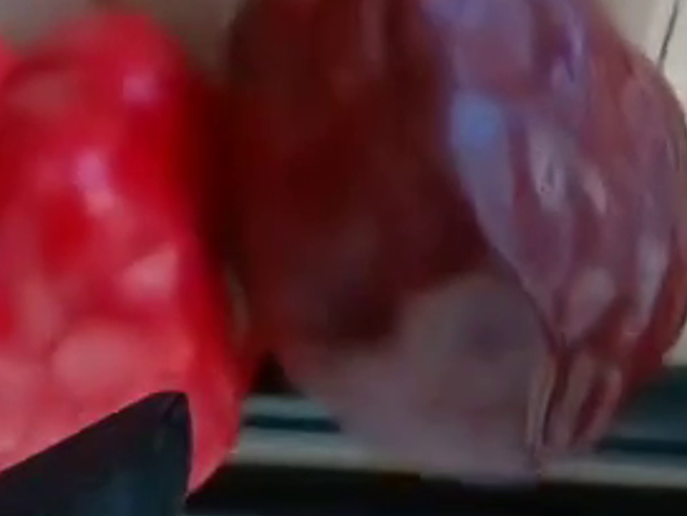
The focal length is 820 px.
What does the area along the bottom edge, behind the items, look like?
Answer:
Dark with pale horizontal bands
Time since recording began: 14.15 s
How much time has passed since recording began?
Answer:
14.15 s
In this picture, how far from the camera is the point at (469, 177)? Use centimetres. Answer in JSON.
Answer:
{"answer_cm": 10.6}
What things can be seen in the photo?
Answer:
A bright red lumpy item, a dark maroon item, and a black pointed tip
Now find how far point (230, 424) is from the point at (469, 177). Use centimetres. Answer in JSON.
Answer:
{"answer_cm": 6.9}
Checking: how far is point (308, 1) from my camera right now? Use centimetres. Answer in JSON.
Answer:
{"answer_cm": 12.1}
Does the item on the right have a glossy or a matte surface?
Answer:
Glossy
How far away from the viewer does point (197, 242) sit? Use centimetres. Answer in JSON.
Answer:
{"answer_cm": 13.4}
